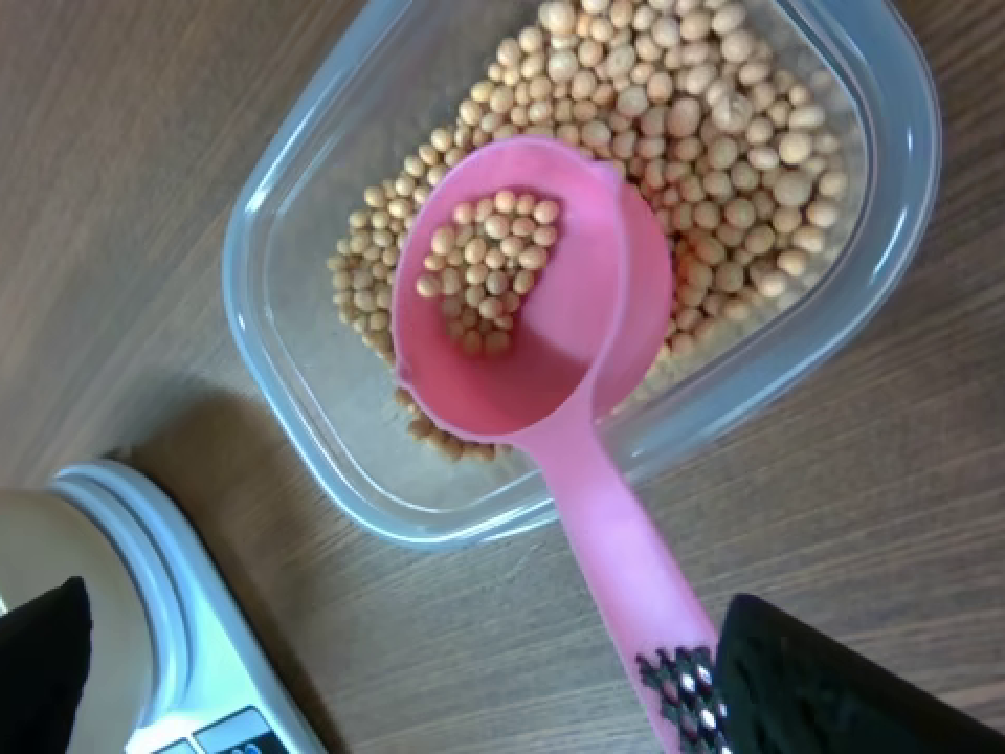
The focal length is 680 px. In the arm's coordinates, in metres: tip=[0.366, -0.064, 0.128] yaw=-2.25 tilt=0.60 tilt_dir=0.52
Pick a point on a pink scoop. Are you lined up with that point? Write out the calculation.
Pink scoop: pixel (526, 398)
Going straight down, the gripper lands at: (558, 487)
Offset right in the image ≈ -0.023 m
Offset up in the image ≈ 0.009 m
Image right, in the arm's axes = (cos(yaw), sin(yaw)) = (cos(-2.25), sin(-2.25)) = (-0.628, -0.778)
Image up, in the arm's axes = (-sin(yaw), cos(yaw)) = (0.778, -0.628)
Move = offset right × image right + offset up × image up = -0.023 × (-0.628, -0.778) + 0.009 × (0.778, -0.628) = (0.021, 0.012) m
Target = tip + move = (0.366, -0.064) + (0.021, 0.012) = (0.387, -0.052) m
Distance to move = √(0.021² + 0.012²) = 0.024 m
Lined up (within 0.02 m)? 0.024 ≥ 0.02, so no
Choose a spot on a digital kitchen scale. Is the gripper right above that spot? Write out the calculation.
Digital kitchen scale: pixel (218, 711)
Going straight down, the gripper lands at: (558, 487)
Offset right in the image ≈ -0.190 m
Offset up in the image ≈ -0.183 m
Image right, in the arm's axes = (cos(yaw), sin(yaw)) = (cos(-2.25), sin(-2.25)) = (-0.628, -0.778)
Image up, in the arm's axes = (-sin(yaw), cos(yaw)) = (0.778, -0.628)
Move = offset right × image right + offset up × image up = -0.190 × (-0.628, -0.778) + (-0.183) × (0.778, -0.628) = (-0.023, 0.263) m
Target = tip + move = (0.366, -0.064) + (-0.023, 0.263) = (0.343, 0.199) m
Distance to move = √((-0.023)² + 0.263²) = 0.264 m
Lined up (within 0.02 m)? 0.264 ≥ 0.02, so no
